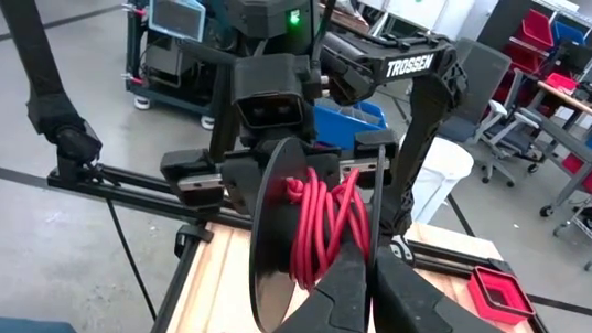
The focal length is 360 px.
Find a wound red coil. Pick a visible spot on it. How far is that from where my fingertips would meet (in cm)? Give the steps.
Where the fingertips would meet: at (369, 260), depth ~ 10.9 cm
Wound red coil: at (329, 213), depth ~ 11.9 cm
Forward = object depth - fingertip depth = 11.9 - 10.9 = 1.0 cm
Right of the fingertips ~ -1.2 cm
Down from the fingertips ~ -1.4 cm
Straight-line distance = sqrt(forward**2 + right**2 + down**2) = sqrt(1.0**2 + (-1.2)**2 + (-1.4)**2) = 2.1 cm
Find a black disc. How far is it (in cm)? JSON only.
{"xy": [275, 219], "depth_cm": 12.2}
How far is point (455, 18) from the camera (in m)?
4.580
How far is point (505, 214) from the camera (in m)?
3.125
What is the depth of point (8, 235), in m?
1.347
